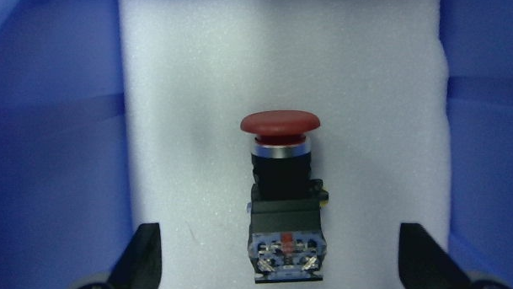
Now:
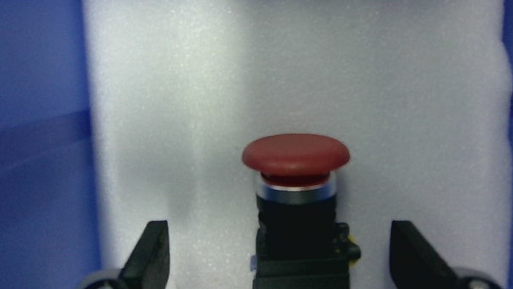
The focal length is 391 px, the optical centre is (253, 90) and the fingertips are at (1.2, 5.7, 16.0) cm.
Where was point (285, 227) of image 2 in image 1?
[271, 176]
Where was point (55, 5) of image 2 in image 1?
[101, 13]
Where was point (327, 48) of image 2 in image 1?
[305, 45]
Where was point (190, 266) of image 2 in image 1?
[201, 215]
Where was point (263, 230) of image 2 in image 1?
[256, 181]
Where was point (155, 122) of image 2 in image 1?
[174, 102]
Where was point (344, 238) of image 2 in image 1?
[318, 188]
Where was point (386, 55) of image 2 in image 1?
[350, 50]
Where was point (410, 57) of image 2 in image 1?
[369, 52]
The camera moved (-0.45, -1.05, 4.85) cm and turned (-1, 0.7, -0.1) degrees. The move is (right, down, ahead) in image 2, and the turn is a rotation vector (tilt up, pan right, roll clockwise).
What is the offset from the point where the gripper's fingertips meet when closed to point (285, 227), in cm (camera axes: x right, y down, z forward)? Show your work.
In image 1: (271, 176)
Lens distortion: small
Corrected for the turn = (271, 176) rotated by (1, -0.7, 0.1) degrees = (266, 169)
Disparity in y = 169 - 227 = -58 px
Pixels from centre = 169 - 90 = 79 px
Depth = (focal length * move down - pixels from centre * move ahead) / disparity = (391 * (-1.05) - 79 * 4.85) / (-58) = (-410.55 - 383.15) / (-58) = -793.7 / (-58) = 13.7 cm
Right of the camera = (x - centre x) * depth / focal length = (285 - 253) * 13.7 / 391 = 1.1 cm
Down from the camera = (y - centre y) * depth / focal length = (227 - 90) * 13.7 / 391 = 4.8 cm
Offset = (right, down, depth) - fingertips = (1.1, 4.8, 13.7) - (1.2, 5.7, 16.0) = (-0.1, -0.9, -2.3) cm
Is that point where the fingertips would close? maybe
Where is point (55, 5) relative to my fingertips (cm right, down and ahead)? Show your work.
In image 1: (101, 13)
Lens distortion: small
Corrected for the turn = (101, 13) rotated by (1, -0.7, 0.1) degrees = (95, 5)
Disparity in x = 95 - 55 = 40 px
Pixels from centre = 95 - 253 = -158 px
Depth = (focal length * move right - pixels from centre * move ahead) / disparity = (391 * (-0.45) - (-158) * 4.85) / 40 = (-175.95 - (-766.3)) / 40 = 590.35 / 40 = 14.8 cm
Right of the camera = (x - centre x) * depth / focal length = (55 - 253) * 14.8 / 391 = -7.5 cm
Down from the camera = (y - centre y) * depth / focal length = (5 - 90) * 14.8 / 391 = -3.2 cm
Offset = (right, down, depth) - fingertips = (-7.5, -3.2, 14.8) - (1.2, 5.7, 16.0) = (-8.7, -8.9, -1.2) cm
Is that point where the fingertips would close? no
